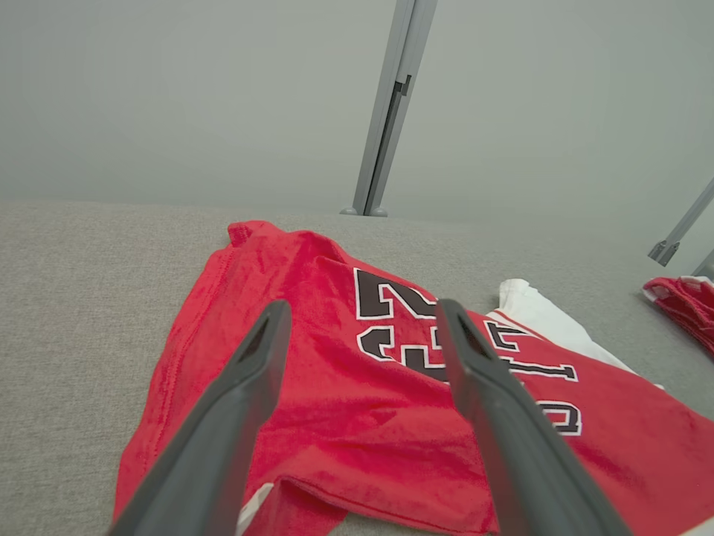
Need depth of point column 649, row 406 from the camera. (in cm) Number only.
23.5
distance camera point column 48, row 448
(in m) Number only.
0.181
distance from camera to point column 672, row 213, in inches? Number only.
39.9
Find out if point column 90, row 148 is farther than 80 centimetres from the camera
No
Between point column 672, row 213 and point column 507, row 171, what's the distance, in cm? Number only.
62.4
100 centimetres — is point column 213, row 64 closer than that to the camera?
Yes
